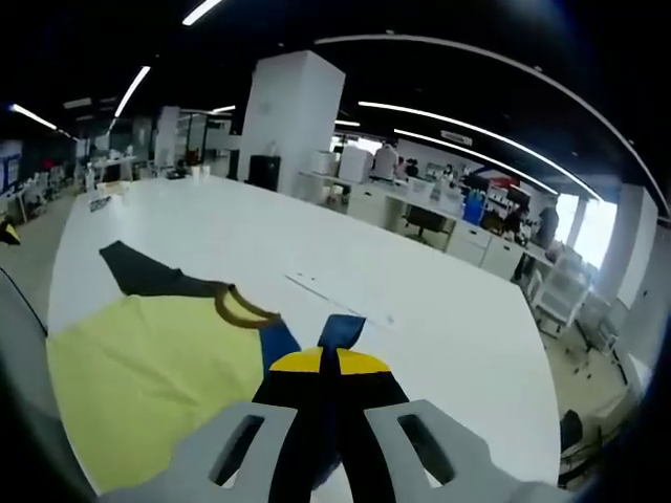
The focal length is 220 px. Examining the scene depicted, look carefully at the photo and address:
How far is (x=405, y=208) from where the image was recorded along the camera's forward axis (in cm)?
304.1

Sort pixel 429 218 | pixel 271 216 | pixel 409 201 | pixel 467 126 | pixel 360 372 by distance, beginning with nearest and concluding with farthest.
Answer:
pixel 360 372
pixel 271 216
pixel 409 201
pixel 429 218
pixel 467 126

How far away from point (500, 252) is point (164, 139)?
7.45 meters

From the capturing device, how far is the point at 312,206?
3.649 ft

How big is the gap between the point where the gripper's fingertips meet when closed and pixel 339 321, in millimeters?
20

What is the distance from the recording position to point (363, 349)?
1.142 ft

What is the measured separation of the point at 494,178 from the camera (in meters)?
4.99

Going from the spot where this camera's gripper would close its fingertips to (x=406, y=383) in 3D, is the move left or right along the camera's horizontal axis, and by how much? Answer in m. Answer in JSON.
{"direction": "right", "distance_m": 0.107}

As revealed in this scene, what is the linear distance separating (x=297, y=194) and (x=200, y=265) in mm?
2815

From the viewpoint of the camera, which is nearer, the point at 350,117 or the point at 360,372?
the point at 360,372

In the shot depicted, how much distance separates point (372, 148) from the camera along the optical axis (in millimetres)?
4837

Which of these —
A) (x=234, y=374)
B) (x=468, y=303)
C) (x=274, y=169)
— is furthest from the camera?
(x=274, y=169)

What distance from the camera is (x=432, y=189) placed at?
82.02 inches

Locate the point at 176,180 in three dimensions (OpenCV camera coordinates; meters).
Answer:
(-1.107, -0.510, 1.253)

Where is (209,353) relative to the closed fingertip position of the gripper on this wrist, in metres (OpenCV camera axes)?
(-0.191, 0.095, 0.140)

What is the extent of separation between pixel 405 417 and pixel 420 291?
21.65 inches

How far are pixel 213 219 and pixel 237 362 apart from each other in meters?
0.62

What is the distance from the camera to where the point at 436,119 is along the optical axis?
14.774 feet

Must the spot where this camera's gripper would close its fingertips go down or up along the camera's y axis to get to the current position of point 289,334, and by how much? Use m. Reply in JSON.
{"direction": "down", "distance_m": 0.081}

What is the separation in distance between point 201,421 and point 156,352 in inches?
5.40

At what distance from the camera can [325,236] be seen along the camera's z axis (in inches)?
30.72

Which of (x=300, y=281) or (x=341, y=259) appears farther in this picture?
(x=341, y=259)

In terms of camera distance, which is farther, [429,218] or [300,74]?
[429,218]

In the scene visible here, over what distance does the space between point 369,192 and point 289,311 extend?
2106 mm

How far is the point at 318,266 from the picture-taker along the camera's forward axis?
1.899 feet

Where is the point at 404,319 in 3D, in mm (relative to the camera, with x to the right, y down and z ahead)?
(155, 143, 440)

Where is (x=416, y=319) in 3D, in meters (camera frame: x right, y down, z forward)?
(0.188, 0.148, 0.446)
